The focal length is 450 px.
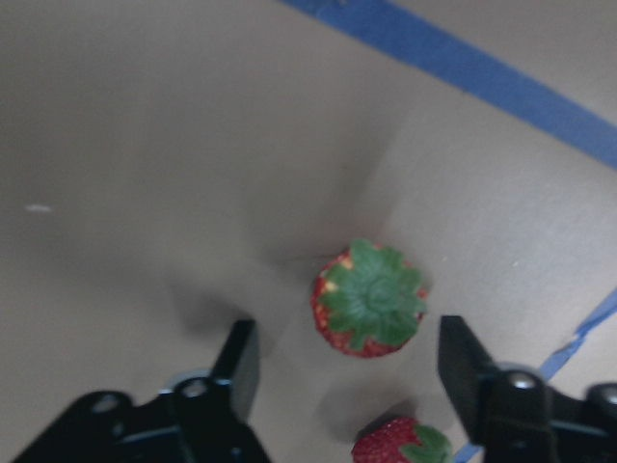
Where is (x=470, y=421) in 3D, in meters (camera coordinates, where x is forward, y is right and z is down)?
(0.085, 0.029, 0.036)

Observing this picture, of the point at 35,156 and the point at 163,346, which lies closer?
the point at 35,156

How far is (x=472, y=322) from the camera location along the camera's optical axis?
16.1 cm

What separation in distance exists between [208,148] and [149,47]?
0.03 meters

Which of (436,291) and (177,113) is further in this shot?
(436,291)

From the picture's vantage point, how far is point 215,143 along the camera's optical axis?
113 mm

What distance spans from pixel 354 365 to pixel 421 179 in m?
0.08

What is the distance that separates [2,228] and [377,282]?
0.10 m

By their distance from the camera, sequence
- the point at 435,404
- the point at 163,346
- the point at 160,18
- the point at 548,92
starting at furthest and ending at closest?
the point at 435,404 → the point at 163,346 → the point at 548,92 → the point at 160,18

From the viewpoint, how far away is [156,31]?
0.10 meters

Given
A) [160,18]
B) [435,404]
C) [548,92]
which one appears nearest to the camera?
[160,18]

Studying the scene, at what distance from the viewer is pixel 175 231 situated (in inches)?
4.90

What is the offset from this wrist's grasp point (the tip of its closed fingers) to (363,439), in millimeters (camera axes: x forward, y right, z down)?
(20, 7, 45)

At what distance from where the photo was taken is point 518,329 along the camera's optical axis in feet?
0.55

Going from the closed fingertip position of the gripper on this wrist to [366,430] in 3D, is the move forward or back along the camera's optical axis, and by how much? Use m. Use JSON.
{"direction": "forward", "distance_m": 0.028}

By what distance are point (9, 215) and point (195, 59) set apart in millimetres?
64

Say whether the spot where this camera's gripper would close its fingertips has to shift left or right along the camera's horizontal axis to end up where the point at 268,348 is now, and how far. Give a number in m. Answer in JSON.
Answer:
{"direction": "left", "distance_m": 0.028}

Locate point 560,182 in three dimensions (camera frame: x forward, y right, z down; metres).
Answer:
(0.134, 0.073, -0.014)

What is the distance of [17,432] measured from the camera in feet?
0.52

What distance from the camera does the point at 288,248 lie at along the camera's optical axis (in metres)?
0.13

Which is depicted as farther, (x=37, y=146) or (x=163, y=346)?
(x=163, y=346)

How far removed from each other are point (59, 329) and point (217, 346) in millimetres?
48

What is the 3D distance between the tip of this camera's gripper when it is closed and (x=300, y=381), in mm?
25

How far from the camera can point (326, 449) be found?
19.1 cm

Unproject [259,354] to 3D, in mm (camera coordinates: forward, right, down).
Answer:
(125, -16, 35)

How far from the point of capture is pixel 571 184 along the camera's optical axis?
135 mm
